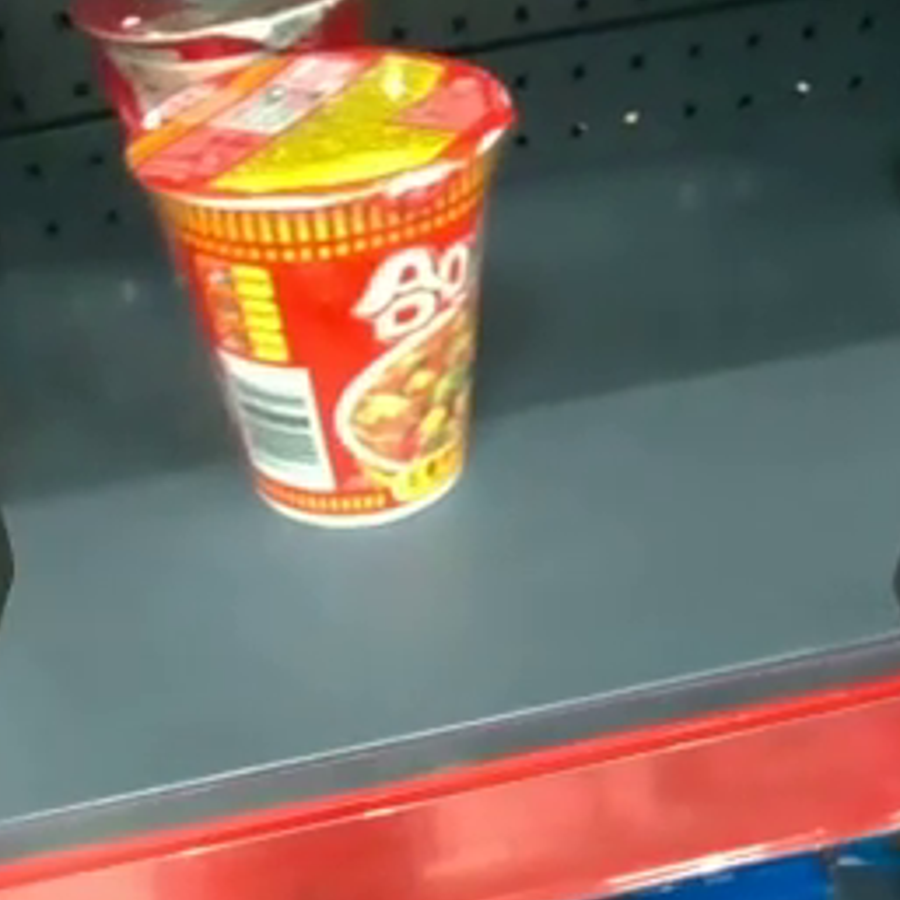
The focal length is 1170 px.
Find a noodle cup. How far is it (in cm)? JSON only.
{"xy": [313, 162], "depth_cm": 26.3}
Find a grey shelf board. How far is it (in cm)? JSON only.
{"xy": [796, 365], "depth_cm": 37.5}
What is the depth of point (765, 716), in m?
0.277
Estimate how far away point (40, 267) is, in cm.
46.4
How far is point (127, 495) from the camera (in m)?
0.354
